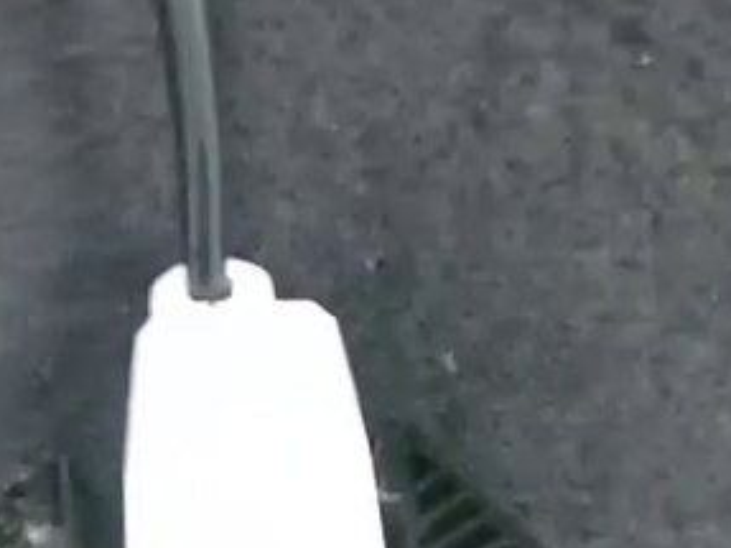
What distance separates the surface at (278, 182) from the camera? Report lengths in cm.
10.5
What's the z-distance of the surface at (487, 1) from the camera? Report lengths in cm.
10.1
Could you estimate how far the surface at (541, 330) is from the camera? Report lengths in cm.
11.4
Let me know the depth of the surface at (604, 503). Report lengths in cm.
12.4
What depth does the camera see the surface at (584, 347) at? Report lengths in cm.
11.6
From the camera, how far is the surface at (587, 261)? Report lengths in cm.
11.2
